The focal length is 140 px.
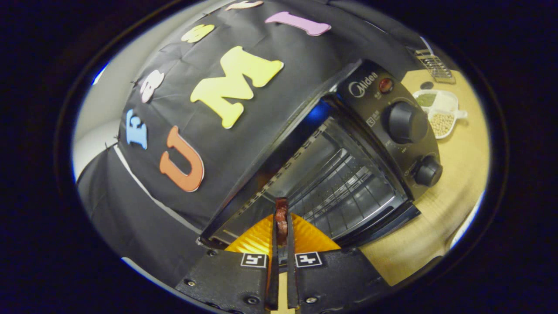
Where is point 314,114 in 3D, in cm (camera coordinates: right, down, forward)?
(2.2, -3.5, 9.2)

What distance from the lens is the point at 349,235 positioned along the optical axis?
0.492 ft

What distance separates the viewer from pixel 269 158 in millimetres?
109

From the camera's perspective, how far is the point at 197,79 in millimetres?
447

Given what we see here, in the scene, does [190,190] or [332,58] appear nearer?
[332,58]

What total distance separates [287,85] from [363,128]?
45.1 cm

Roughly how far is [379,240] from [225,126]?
595mm

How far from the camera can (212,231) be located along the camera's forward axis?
165 mm

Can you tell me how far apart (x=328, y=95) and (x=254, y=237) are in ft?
0.414

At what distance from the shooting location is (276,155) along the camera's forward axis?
107mm

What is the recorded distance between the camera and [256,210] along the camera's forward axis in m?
0.295

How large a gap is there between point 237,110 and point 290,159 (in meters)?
0.468

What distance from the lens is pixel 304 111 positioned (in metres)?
0.095

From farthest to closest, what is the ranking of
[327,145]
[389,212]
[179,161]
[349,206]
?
[179,161]
[327,145]
[349,206]
[389,212]

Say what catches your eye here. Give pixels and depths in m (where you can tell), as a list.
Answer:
- table (457, 174)
- door (383, 224): 0.123 m
- black toaster oven (362, 87): 0.072 m
- small metal grid (436, 65)
- bare wire rack (344, 183)
- orange ribbed plate (314, 237): 0.084 m

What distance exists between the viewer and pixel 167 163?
557 mm

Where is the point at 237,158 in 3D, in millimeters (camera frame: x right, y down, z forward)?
(-179, -5, 537)

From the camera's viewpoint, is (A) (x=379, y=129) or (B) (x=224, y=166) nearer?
(A) (x=379, y=129)
